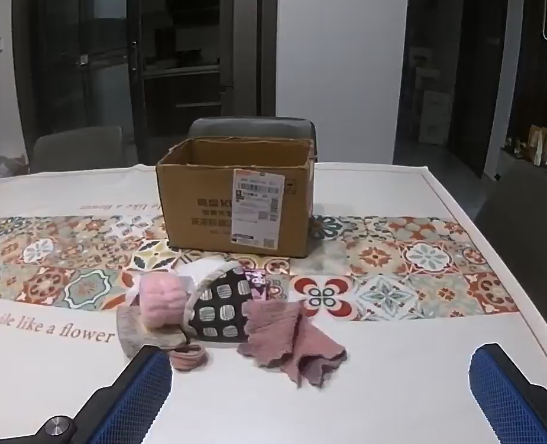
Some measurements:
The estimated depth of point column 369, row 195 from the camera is 76.3 cm.
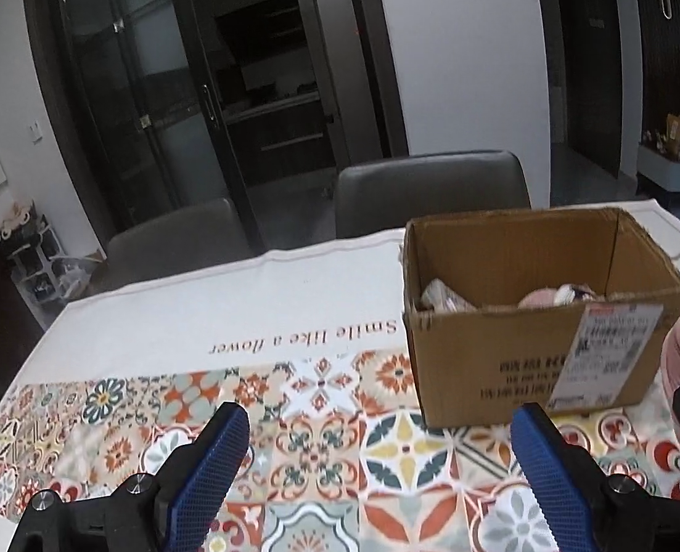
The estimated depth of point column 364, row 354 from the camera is 43.9 cm.
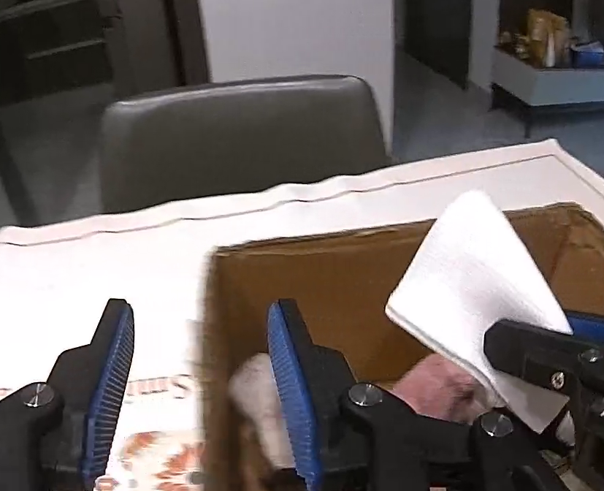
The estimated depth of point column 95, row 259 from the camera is 44.1 cm.
